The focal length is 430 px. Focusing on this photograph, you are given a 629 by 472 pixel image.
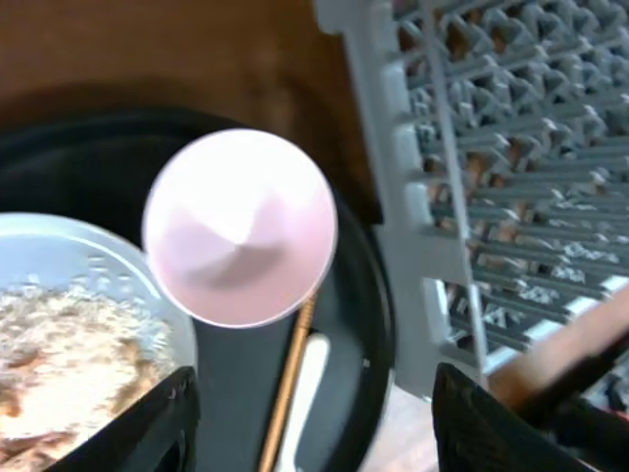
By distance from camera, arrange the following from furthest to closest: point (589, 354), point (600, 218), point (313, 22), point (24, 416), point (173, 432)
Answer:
1. point (589, 354)
2. point (600, 218)
3. point (313, 22)
4. point (24, 416)
5. point (173, 432)

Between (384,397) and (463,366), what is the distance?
0.086 m

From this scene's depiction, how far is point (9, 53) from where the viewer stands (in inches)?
9.41

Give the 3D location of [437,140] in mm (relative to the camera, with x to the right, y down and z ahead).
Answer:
(84, -65, 290)

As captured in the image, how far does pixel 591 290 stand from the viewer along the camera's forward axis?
0.419 metres

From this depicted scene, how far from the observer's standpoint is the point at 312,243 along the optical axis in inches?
11.59

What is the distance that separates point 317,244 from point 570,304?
32.5 centimetres

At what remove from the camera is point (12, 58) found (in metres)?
0.240

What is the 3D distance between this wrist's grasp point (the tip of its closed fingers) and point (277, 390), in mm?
255

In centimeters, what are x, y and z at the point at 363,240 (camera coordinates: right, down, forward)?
(3.8, 0.4, 33.3)

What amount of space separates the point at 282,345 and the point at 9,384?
17.3 cm

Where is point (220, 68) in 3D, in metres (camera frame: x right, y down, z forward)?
(-0.064, -0.115, 0.292)

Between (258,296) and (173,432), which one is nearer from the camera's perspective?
(173,432)

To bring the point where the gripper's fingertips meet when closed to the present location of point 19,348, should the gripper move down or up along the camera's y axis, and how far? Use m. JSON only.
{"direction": "down", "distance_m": 0.028}

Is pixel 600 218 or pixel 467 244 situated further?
pixel 600 218

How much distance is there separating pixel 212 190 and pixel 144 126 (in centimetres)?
5.8

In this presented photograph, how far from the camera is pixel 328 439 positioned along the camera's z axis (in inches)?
14.18

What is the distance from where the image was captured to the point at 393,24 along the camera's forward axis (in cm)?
27.0

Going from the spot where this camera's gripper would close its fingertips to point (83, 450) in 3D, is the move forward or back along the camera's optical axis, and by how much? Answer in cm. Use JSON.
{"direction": "back", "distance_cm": 3.4}

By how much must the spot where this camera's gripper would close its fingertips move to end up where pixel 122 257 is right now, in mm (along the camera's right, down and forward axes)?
(-119, -21, 169)

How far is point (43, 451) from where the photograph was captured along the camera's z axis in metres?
0.248

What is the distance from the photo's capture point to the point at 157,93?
0.905 feet

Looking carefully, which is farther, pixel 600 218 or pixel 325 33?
pixel 600 218

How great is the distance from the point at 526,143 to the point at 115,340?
0.396m

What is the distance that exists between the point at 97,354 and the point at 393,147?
0.232m

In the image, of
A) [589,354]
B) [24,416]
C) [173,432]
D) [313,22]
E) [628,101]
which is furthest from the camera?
[589,354]

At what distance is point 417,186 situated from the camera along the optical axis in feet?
0.975
